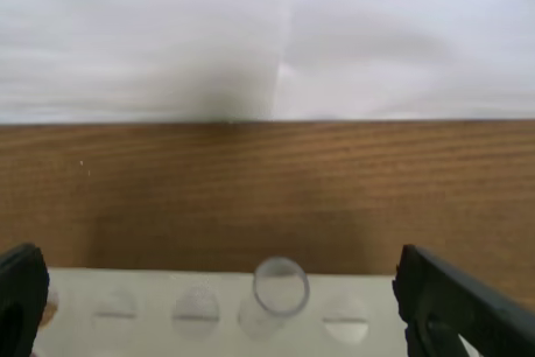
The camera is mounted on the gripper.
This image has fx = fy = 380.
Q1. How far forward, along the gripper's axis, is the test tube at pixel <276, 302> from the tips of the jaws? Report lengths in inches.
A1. 1.0

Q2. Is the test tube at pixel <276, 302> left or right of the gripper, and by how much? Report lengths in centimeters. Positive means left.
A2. -1.9

